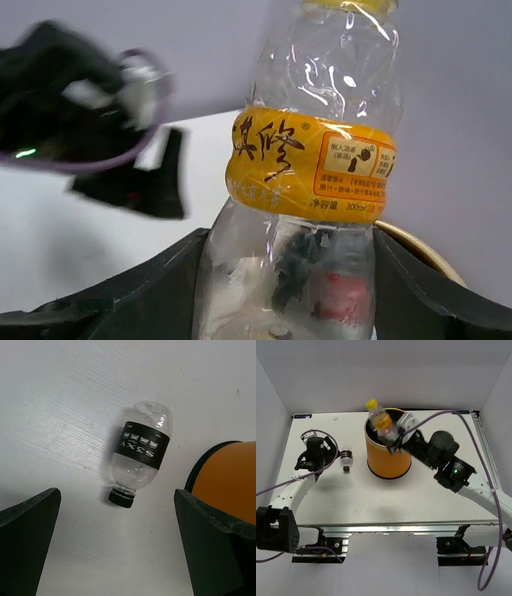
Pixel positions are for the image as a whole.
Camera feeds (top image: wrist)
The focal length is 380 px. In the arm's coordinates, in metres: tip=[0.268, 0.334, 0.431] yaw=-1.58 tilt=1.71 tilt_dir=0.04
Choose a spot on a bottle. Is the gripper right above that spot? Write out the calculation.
Bottle: pixel (311, 249)
Going straight down, the gripper lands at: (290, 239)
Offset right in the image ≈ 0.000 m
Offset up in the image ≈ -0.024 m
Image right, in the arm's axes = (cos(yaw), sin(yaw)) = (cos(-1.58), sin(-1.58)) = (-0.009, -1.000)
Image up, in the arm's axes = (-sin(yaw), cos(yaw)) = (1.000, -0.009)
Move = offset right * image right + offset up * image up = 0.000 * (-0.009, -1.000) + (-0.024) * (1.000, -0.009) = (-0.024, 0.000) m
New position = tip + move = (0.268, 0.334) + (-0.024, 0.000) = (0.244, 0.334) m
Distance to move = sqrt((-0.024)^2 + 0.000^2) = 0.024 m
Lined up (within 0.02 m)? 0.024 >= 0.02, so no
